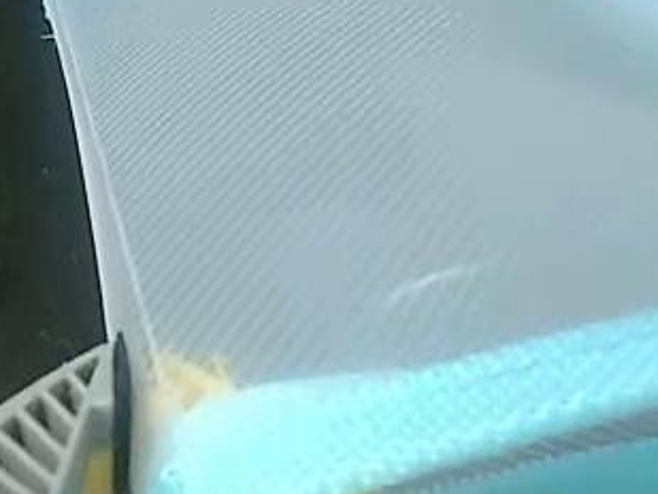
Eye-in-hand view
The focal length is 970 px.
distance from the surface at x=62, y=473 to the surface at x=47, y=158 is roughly 0.17 meters
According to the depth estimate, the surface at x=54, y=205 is 0.25 meters from the camera.
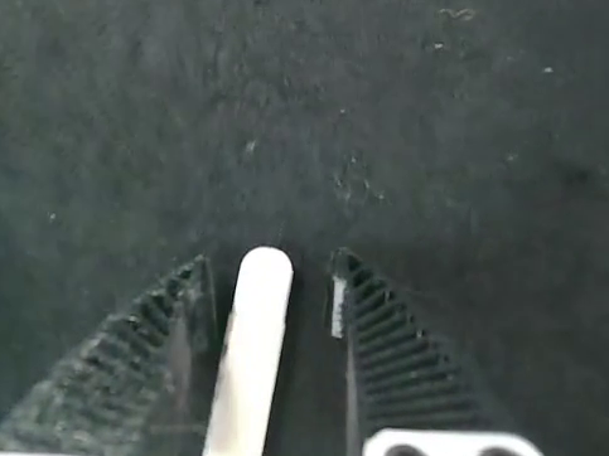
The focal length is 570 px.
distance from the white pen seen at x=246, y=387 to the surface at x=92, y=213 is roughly 0.05 meters
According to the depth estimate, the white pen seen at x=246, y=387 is 0.12 meters from the camera.
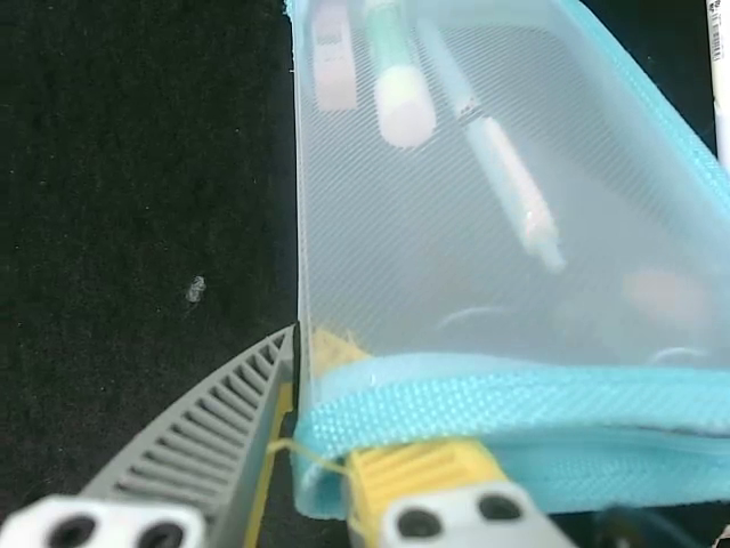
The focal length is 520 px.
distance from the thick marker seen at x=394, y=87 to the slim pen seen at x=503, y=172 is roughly 0.06 meters
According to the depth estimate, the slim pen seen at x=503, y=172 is 0.19 meters from the camera.
